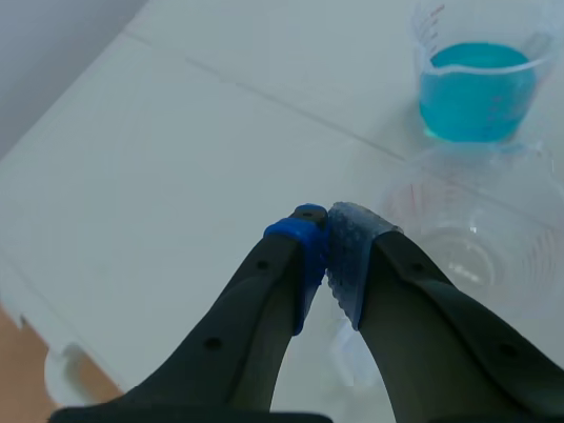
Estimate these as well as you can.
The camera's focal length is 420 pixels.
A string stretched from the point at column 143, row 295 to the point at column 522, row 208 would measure 28.4 cm.
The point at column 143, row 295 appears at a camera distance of 32.7 cm.
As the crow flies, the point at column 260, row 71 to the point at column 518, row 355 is 36.6 cm.
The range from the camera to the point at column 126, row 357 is 30.9 cm.
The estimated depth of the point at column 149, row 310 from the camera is 32.0 cm.
